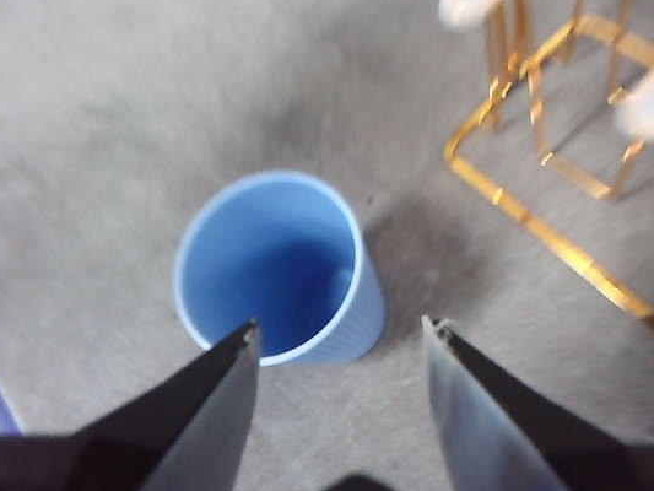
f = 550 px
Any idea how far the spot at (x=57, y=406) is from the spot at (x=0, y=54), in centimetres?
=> about 32.3 cm
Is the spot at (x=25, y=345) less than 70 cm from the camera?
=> yes
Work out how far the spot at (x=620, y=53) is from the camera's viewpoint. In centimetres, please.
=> about 32.3 cm
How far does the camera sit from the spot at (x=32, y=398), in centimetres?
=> about 36.8 cm
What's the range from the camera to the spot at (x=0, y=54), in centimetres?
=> about 49.5 cm
